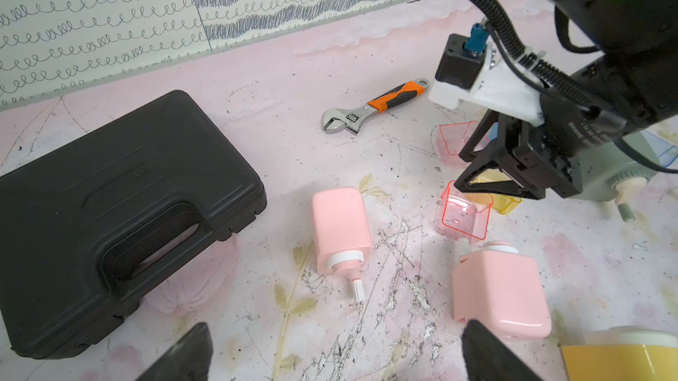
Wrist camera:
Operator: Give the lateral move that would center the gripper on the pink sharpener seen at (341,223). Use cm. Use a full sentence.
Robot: The left/right gap between the gripper fingers and the pink sharpener seen at (341,223) measures 0.4 cm right.
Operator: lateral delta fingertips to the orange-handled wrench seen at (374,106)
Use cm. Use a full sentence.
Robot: The off-center distance of the orange-handled wrench seen at (374,106) from the gripper centerline is 5.8 cm right.
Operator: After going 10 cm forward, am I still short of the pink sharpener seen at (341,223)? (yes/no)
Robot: Yes
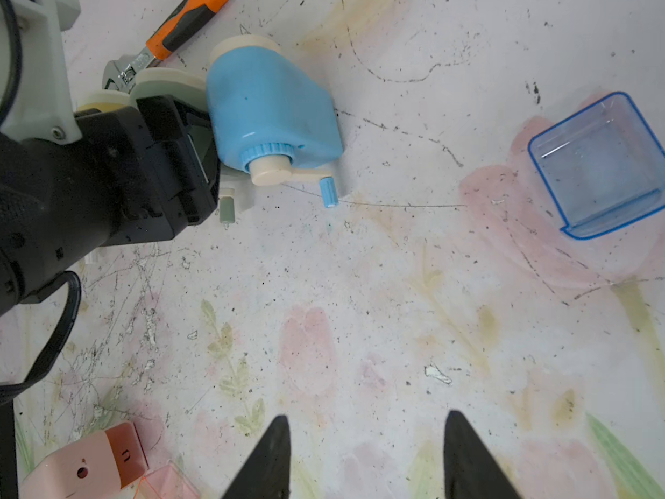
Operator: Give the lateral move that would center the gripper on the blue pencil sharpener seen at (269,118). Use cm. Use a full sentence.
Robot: The left/right gap between the gripper fingers and the blue pencil sharpener seen at (269,118) measures 5.5 cm left.
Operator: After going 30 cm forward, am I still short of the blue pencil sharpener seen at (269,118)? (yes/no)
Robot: No
